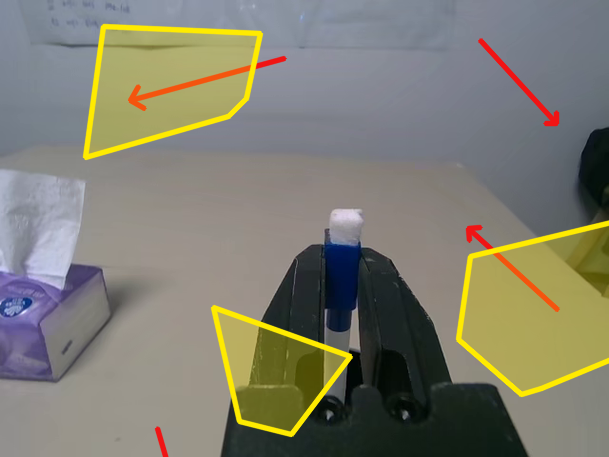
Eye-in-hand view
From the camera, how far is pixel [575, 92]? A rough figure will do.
about 123 cm
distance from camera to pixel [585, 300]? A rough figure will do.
about 44 cm
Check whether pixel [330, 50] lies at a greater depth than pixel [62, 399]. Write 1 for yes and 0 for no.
1
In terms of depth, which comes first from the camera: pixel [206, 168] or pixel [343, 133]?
pixel [206, 168]
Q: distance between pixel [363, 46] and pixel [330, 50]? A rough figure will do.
about 10 cm
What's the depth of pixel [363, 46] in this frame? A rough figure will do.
about 116 cm
